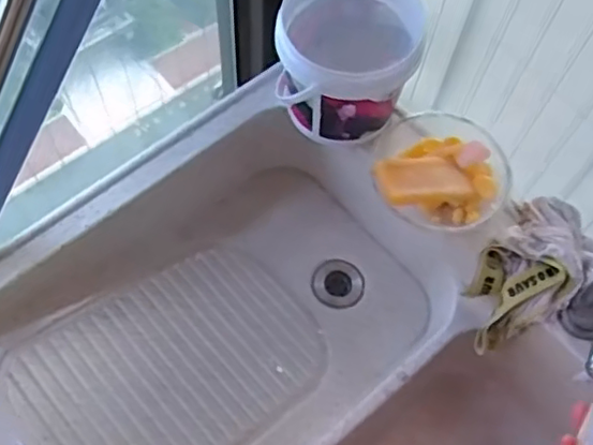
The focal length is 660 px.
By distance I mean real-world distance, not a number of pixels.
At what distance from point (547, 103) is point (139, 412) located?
637 millimetres

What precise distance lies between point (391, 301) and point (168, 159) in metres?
0.312

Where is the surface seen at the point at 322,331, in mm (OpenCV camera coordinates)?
(30, 129, 776)

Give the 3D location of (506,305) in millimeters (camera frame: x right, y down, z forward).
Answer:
(215, 85, 681)

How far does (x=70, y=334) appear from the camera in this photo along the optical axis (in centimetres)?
69.6

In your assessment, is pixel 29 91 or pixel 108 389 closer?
pixel 29 91

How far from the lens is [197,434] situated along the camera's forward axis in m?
0.668

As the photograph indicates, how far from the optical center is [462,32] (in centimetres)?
93.7

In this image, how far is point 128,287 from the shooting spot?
74.6cm

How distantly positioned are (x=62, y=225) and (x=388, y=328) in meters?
0.389

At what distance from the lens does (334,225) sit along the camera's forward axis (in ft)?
2.798

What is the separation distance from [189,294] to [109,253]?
0.334ft

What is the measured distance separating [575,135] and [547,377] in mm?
314

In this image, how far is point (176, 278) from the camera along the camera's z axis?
0.774 metres

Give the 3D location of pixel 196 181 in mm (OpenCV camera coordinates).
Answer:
(-125, -50, 833)

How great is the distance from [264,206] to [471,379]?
337mm

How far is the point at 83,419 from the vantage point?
0.648 m

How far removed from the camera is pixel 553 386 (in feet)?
2.617

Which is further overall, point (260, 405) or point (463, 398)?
point (463, 398)

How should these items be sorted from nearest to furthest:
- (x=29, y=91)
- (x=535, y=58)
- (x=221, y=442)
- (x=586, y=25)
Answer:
(x=29, y=91) < (x=221, y=442) < (x=586, y=25) < (x=535, y=58)

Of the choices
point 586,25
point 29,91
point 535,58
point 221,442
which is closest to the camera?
point 29,91

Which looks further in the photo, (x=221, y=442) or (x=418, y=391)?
(x=418, y=391)

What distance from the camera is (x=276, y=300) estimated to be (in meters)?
0.793
